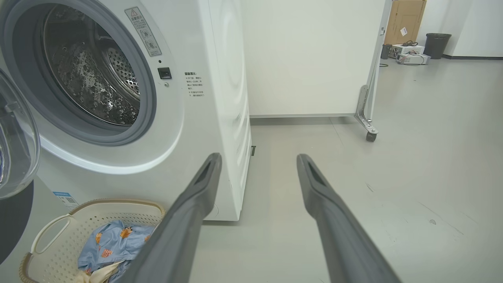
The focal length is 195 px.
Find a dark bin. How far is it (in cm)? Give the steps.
Pixel: (435, 43)
Opposite edges: (425, 44), (445, 47)
Size in the image = sqrt((445 - 425)^2 + (47 - 44)^2) = 20 px
True size ≈ 22.0 cm
Distance = focal length * true size / size in the image = 195 * 22.0 / 20 = 214.5 cm
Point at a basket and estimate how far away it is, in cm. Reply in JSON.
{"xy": [59, 228], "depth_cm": 46.0}
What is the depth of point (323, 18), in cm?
77.4
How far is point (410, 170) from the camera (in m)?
0.722
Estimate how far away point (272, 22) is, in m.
0.784
